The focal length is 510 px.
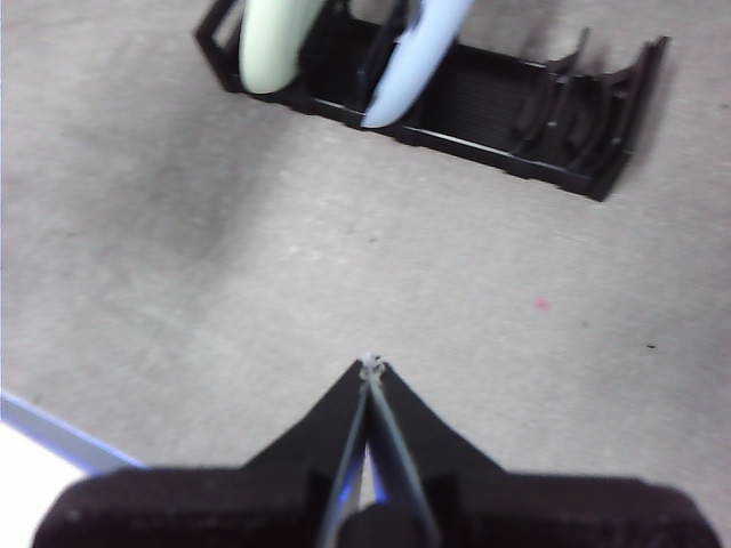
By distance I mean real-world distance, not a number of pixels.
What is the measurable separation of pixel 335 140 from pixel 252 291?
6.75 inches

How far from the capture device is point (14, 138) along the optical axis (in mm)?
556

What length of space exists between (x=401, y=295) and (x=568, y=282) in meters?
0.144

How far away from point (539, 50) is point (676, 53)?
0.430 feet

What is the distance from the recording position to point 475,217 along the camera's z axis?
0.473 metres

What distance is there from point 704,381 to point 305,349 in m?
0.323

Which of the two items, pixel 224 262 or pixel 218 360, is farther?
pixel 224 262

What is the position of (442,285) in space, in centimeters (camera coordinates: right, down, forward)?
(6.0, 1.2, 45.5)

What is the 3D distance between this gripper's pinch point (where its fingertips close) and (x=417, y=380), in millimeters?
306

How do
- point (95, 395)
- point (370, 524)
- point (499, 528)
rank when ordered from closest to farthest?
1. point (499, 528)
2. point (370, 524)
3. point (95, 395)

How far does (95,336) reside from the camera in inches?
18.59

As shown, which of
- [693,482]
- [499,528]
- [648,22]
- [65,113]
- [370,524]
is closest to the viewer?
[499,528]

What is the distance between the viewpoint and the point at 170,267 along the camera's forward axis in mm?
486

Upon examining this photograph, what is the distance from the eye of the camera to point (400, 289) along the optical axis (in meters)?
0.458

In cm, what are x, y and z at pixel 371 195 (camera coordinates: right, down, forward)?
(-0.3, -7.3, 49.1)

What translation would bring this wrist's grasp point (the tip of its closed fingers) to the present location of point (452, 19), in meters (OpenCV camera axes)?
(0.054, -0.200, 0.222)

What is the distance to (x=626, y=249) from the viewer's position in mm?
449

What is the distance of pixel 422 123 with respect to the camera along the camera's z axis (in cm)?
49.5

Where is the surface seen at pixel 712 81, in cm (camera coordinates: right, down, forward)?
(32.3, -18.3, 49.3)

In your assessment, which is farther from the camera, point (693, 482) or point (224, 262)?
point (224, 262)

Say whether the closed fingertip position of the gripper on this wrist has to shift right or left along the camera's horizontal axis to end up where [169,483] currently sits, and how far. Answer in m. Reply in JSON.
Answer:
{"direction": "left", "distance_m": 0.022}

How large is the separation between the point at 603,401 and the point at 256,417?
283 mm

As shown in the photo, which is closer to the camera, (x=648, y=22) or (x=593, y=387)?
(x=593, y=387)

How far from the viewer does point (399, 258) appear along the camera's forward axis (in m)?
0.467

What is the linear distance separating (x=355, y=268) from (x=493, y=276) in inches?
4.86

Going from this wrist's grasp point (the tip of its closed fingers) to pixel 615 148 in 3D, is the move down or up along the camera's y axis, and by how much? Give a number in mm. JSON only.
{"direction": "up", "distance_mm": 123}

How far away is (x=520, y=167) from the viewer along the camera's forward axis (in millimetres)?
470
